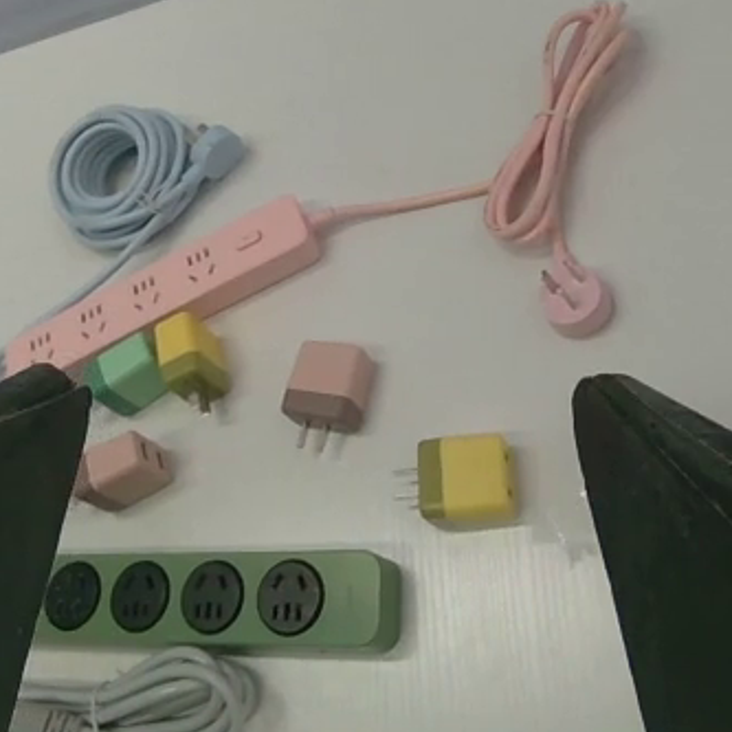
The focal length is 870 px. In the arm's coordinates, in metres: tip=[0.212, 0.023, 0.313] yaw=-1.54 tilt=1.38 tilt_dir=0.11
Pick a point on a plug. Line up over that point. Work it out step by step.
Plug: at (574, 293)
Going straight down, the gripper lands at: (592, 597)
Error right in the image ≈ 0.013 m (measured parallel to the ground, though from here the point appears left of the landing spot)
Error up in the image ≈ 0.151 m
Image right, in the arm's axes = (cos(yaw), sin(yaw)) = (cos(-1.54), sin(-1.54)) = (0.031, -1.000)
Image up, in the arm's axes = (-sin(yaw), cos(yaw)) = (1.000, 0.031)
Move = error right × image right + error up × image up = 0.013 × (0.031, -1.000) + 0.151 × (1.000, 0.031) = (0.151, -0.008) m
Target = tip + move = (0.212, 0.023) + (0.151, -0.008) = (0.363, 0.015) m
Length of the move = √(0.151² + (-0.008)²) = 0.151 m
Lined up to begin with (within 0.02 m)? 0.151 ≥ 0.02, so no
